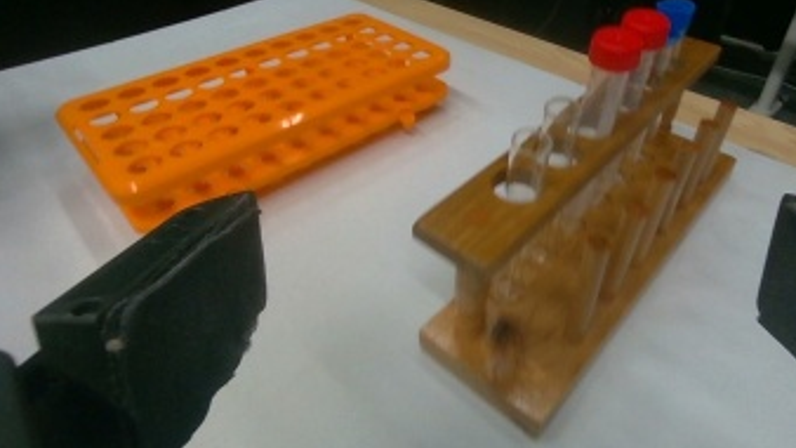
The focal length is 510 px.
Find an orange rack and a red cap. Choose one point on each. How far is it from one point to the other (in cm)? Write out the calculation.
Orange rack: pixel (203, 130), depth: about 30.4 cm
Red cap: pixel (615, 45), depth: about 20.5 cm
Offset across the image: about 21.6 cm
Depth offset = 30.4 - 20.5 = 9.9 cm
Total distance = sqrt(offset across the image^2 + depth offset^2) = sqrt(21.6^2 + 9.9^2) = 23.8 cm
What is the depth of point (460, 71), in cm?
47.1
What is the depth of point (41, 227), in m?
0.31
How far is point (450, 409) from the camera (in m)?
0.22
